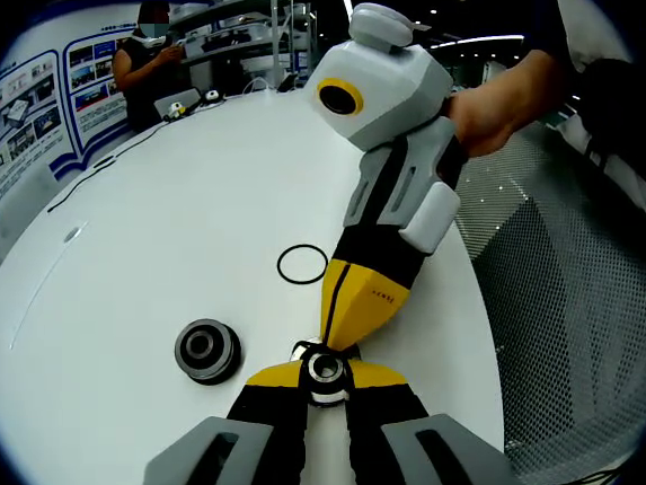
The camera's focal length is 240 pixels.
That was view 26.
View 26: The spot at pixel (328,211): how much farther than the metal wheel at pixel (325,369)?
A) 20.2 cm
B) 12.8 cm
B) 12.8 cm
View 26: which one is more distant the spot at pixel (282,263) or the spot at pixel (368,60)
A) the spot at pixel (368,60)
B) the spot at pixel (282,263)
B) the spot at pixel (282,263)
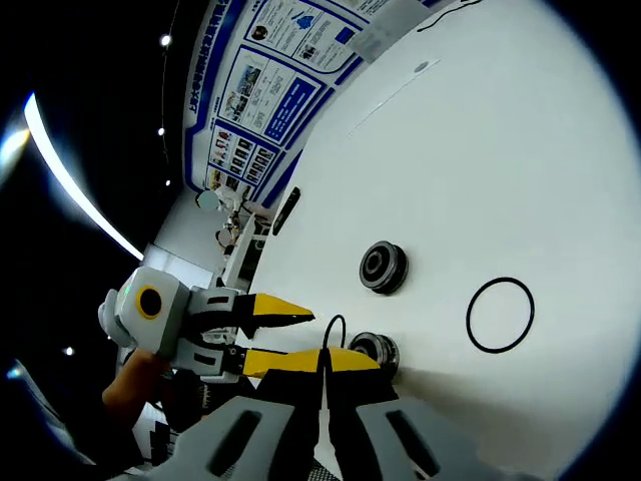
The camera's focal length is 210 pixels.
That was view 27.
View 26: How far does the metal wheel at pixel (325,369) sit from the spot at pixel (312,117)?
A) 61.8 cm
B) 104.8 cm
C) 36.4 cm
A) 61.8 cm
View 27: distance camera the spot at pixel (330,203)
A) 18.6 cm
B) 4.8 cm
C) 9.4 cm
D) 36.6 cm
D) 36.6 cm
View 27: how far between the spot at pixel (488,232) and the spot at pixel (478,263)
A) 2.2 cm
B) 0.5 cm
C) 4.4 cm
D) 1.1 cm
A) 2.2 cm
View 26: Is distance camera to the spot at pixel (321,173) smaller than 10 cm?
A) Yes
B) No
B) No
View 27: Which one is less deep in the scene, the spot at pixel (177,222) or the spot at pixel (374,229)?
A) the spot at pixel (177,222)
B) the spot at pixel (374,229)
B) the spot at pixel (374,229)
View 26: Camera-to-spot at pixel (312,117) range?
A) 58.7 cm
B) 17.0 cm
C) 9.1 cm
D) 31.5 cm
A) 58.7 cm
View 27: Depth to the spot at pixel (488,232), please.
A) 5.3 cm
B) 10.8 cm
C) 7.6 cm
B) 10.8 cm
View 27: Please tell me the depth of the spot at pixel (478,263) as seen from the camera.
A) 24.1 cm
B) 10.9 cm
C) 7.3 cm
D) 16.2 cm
B) 10.9 cm
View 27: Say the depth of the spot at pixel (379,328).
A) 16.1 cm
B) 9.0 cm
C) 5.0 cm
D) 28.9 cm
A) 16.1 cm
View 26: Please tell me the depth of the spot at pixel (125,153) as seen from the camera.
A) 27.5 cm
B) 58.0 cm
B) 58.0 cm
